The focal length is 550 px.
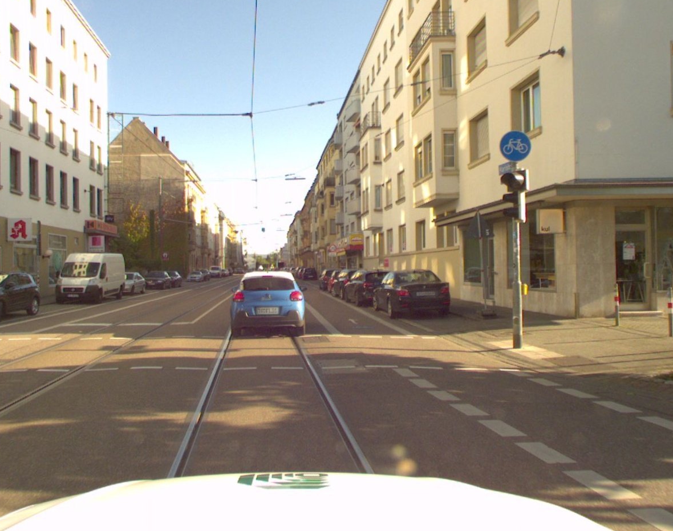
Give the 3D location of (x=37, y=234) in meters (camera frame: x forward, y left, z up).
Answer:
(23.99, 13.83, 1.41)

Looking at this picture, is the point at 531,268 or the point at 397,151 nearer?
the point at 531,268

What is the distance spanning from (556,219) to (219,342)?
9.26 metres

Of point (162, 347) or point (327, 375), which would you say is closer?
point (327, 375)

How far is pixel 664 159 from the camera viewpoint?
49.0 ft

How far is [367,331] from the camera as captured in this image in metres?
13.7

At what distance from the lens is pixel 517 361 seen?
968cm

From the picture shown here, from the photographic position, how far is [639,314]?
48.0ft

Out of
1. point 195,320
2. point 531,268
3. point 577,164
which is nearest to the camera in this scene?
point 577,164

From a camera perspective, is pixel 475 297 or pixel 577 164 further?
pixel 475 297

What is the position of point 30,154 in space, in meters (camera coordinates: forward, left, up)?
(26.84, 15.89, 5.64)

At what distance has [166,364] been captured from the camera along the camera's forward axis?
8.62m

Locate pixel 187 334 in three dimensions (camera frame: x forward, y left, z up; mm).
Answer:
(12628, 3564, -1594)

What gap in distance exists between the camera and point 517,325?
13766 millimetres

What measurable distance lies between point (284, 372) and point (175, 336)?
5056 mm

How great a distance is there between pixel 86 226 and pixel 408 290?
2627 cm

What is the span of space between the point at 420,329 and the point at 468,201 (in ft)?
30.0

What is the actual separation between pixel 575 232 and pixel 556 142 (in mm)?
2583

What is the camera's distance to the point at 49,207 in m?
29.2

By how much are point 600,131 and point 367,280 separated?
9.89 metres

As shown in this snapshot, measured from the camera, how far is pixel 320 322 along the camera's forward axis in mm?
15764

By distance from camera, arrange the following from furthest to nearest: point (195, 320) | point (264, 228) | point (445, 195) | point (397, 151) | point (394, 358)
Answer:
point (264, 228) → point (397, 151) → point (445, 195) → point (195, 320) → point (394, 358)

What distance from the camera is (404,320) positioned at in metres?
16.6
